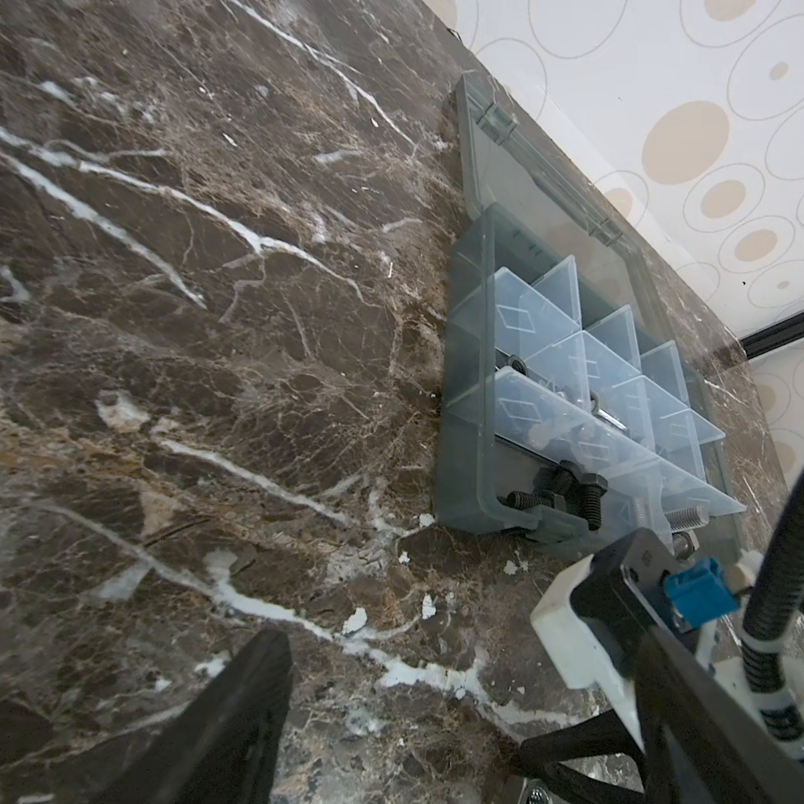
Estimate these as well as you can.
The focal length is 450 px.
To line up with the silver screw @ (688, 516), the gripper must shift right.
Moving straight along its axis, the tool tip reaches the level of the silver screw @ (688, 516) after 207mm.
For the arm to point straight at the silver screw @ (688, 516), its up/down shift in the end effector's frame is 139mm down.
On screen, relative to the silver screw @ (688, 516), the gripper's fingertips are lower.
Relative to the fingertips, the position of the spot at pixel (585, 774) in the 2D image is lower.
